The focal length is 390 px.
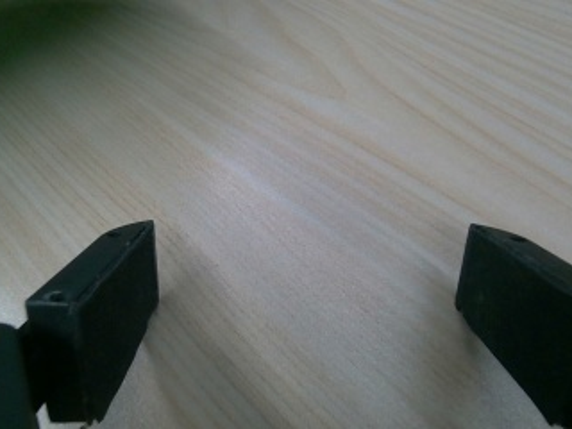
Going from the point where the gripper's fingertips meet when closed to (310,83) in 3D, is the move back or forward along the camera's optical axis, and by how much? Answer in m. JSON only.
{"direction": "forward", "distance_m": 0.031}

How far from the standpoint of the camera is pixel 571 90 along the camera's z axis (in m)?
0.145

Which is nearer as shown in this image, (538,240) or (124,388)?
(124,388)

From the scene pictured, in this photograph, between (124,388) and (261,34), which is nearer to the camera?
(124,388)

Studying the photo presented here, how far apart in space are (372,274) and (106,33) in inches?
5.56

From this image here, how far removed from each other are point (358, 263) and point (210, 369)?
0.158 feet

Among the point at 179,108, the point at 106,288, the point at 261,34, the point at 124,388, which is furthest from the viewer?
the point at 261,34

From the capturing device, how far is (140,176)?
0.399 ft

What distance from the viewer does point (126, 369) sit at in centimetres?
7.2

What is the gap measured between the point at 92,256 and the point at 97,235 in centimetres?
4.6

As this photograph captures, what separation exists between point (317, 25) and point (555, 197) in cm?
10.7

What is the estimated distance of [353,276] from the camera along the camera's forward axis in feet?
0.353

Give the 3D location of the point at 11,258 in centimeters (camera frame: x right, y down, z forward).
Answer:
(-7.8, 1.3, 10.7)

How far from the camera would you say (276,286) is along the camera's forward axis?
0.105 meters

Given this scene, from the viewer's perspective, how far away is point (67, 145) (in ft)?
0.415

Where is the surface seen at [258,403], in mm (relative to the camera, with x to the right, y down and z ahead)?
(-7, 45, 92)

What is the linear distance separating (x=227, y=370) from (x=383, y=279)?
0.047 m

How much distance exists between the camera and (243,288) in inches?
4.13

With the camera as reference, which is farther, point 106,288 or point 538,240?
point 538,240

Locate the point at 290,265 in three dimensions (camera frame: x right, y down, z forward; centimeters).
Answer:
(0.1, 1.4, 10.9)

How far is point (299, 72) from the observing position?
14.6 centimetres

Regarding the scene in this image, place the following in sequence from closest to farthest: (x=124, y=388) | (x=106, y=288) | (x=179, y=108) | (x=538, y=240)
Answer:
(x=106, y=288), (x=124, y=388), (x=538, y=240), (x=179, y=108)

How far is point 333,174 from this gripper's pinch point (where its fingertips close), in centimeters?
2.5

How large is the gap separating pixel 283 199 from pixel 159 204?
3.8 centimetres

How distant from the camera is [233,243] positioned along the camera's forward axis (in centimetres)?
11.1

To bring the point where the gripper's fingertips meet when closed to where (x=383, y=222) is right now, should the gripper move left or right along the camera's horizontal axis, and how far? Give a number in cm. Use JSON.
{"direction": "right", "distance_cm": 2.5}

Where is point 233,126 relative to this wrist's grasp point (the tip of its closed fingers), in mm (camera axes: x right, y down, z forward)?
(-22, -37, 20)
